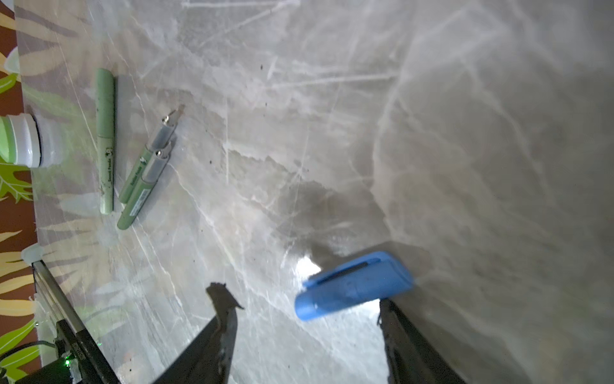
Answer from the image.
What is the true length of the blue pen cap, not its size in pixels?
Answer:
Approximately 5.4 cm.
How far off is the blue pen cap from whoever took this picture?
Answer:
Somewhere near 9.4 cm.
